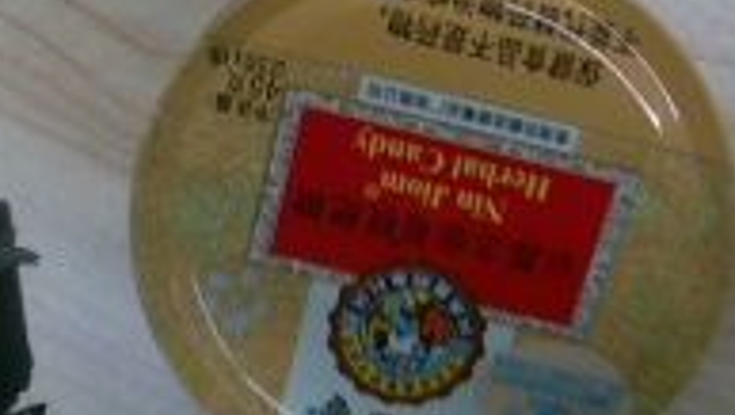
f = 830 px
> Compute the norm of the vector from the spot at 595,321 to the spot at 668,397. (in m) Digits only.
0.013
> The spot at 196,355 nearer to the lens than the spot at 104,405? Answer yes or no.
yes
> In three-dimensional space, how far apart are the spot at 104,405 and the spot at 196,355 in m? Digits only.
0.036
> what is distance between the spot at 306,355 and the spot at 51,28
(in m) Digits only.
0.057
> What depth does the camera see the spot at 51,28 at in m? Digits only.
0.112
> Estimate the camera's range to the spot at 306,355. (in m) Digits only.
0.099
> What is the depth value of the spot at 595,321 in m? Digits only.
0.097
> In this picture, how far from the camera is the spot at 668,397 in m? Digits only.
0.100
